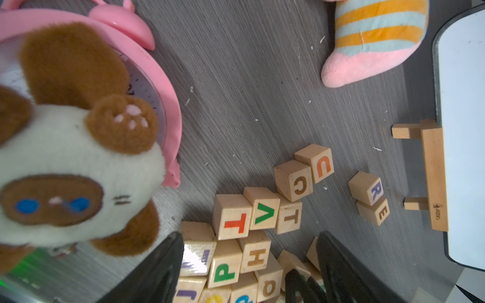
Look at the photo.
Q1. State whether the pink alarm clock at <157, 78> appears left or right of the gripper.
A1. Left, I think.

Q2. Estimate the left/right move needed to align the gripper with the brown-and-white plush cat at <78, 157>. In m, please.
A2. Best guess: 0.067m to the left.

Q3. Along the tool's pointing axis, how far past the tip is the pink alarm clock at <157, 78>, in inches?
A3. I'd say 1.9in.

